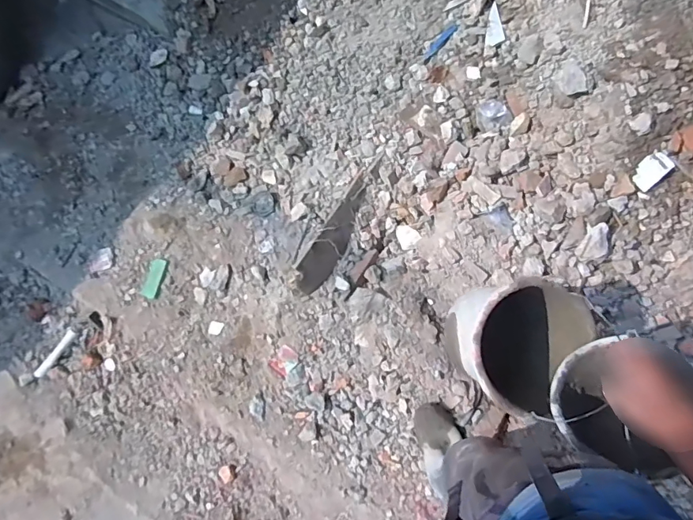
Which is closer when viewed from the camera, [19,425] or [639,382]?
[639,382]

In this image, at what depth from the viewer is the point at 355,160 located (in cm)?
137.4

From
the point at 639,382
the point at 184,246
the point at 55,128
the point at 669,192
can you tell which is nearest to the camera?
the point at 639,382

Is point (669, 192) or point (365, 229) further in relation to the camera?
point (365, 229)

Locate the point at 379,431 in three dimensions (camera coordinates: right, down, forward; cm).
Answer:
(10.0, 47.7, 132.1)

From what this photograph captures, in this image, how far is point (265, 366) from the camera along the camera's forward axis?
1.426 m

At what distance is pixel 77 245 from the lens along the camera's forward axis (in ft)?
5.365

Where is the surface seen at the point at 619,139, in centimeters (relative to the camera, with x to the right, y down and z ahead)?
(64.6, -28.4, 99.6)

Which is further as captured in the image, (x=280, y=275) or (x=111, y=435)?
(x=111, y=435)

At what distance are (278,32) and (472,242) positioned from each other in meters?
0.977

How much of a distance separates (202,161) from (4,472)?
3.697 feet

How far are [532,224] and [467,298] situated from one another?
1.199 feet

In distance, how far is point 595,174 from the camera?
1.043 metres

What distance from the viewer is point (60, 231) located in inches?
65.54

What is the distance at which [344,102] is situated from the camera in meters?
1.440

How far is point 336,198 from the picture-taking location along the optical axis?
1.362 metres

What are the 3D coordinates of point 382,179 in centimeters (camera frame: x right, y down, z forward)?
(10.9, -23.7, 133.3)

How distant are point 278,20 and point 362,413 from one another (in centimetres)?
128.3

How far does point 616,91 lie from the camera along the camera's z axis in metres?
0.994

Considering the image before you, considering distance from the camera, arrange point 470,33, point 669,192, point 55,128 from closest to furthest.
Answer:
point 669,192
point 470,33
point 55,128

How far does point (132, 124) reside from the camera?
167.3 cm

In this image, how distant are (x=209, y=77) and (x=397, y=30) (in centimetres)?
66.2

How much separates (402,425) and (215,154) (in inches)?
40.91
